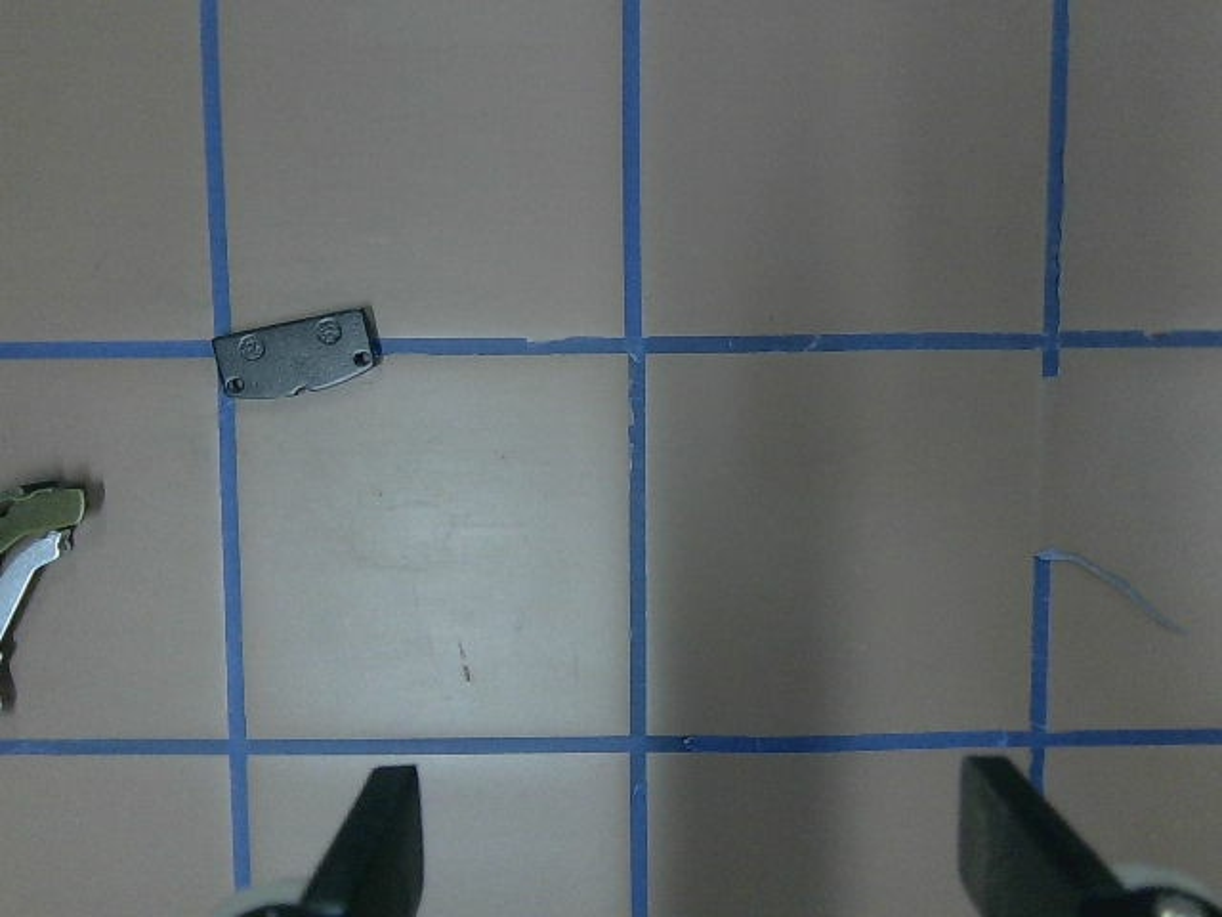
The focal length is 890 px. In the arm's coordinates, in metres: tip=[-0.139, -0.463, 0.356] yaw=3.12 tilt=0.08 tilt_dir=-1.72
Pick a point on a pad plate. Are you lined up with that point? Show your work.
Pad plate: at (296, 354)
Spot straight below the gripper: (636, 540)
Offset right in the image ≈ -0.192 m
Offset up in the image ≈ 0.113 m
Image right, in the arm's axes = (cos(yaw), sin(yaw)) = (cos(3.12), sin(3.12)) = (-1.000, 0.022)
Image up, in the arm's axes = (-sin(yaw), cos(yaw)) = (-0.022, -1.000)
Move = offset right × image right + offset up × image up = -0.192 × (-1.000, 0.022) + 0.113 × (-0.022, -1.000) = (0.190, -0.117) m
New position = tip + move = (-0.139, -0.463) + (0.190, -0.117) = (0.051, -0.580) m
Distance to move = √(0.190² + (-0.117)²) = 0.223 m
Lined up (within 0.02 m)? 0.223 ≥ 0.02, so no
